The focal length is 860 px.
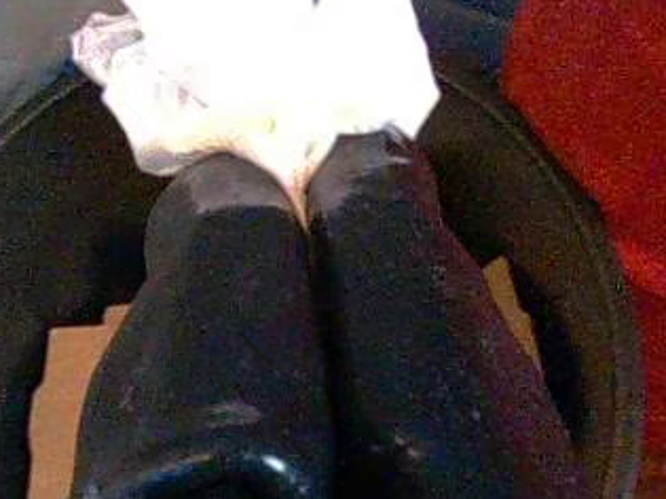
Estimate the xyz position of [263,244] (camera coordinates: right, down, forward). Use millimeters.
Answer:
(-6, 0, 69)

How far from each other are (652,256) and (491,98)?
8.1 centimetres

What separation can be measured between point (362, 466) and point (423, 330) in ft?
0.03

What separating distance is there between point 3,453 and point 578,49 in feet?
0.99

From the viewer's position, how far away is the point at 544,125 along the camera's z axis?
0.999 ft

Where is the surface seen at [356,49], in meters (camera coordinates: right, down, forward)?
(0.002, -0.022, 0.093)

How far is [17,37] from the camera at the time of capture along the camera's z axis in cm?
33.1

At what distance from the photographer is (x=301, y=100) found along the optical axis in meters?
0.09

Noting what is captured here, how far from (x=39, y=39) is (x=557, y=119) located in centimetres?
20.2

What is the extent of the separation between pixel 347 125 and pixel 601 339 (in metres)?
0.23

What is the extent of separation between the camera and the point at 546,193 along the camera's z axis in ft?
1.03

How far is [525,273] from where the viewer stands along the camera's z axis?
352 millimetres

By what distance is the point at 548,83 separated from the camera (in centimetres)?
28.7

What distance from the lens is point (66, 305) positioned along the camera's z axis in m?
0.43

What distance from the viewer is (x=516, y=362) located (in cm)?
6.5

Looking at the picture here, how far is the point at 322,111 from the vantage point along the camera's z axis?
0.09 meters

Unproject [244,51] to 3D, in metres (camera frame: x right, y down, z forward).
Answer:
(-0.010, -0.021, 0.091)
